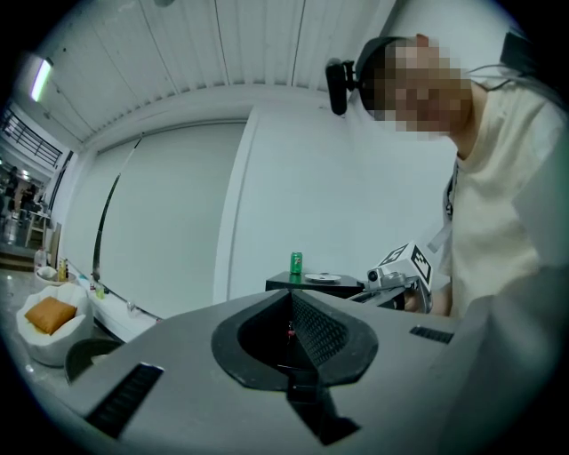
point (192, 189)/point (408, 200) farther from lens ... point (192, 189)
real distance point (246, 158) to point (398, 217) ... 1096 millimetres
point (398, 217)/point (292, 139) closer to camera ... point (398, 217)
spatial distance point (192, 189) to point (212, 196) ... 216 millimetres
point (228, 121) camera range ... 1217 millimetres
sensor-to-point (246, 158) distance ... 942 millimetres
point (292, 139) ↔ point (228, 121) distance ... 845 millimetres
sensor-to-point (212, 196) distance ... 974 millimetres
